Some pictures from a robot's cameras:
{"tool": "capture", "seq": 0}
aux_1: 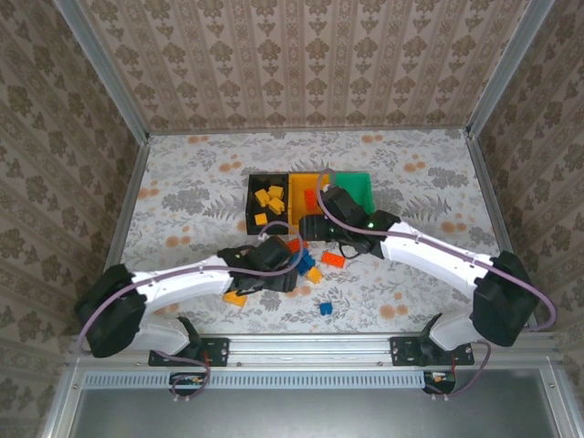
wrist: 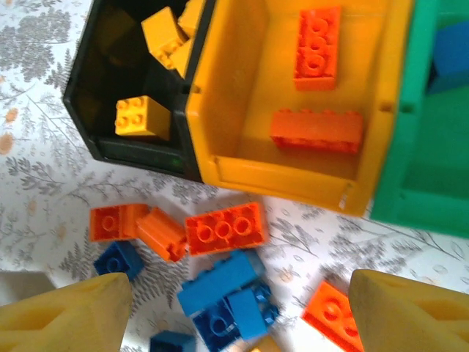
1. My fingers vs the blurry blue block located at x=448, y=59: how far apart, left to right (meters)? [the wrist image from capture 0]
right by 0.136
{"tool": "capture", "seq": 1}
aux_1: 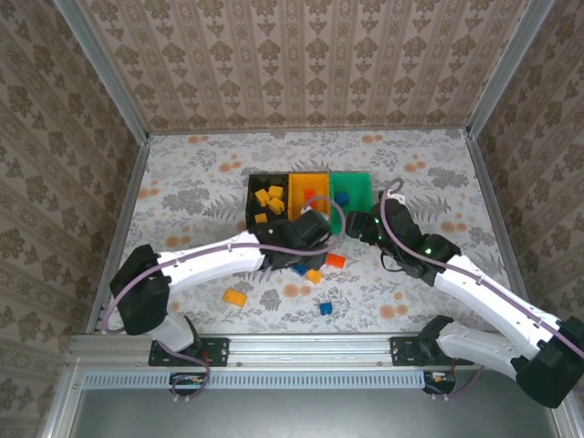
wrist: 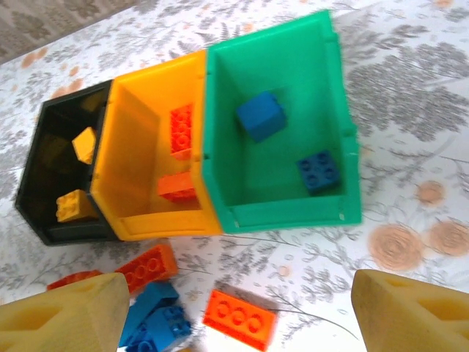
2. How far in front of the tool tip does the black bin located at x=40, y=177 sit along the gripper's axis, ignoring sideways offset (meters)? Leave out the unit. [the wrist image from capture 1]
0.246
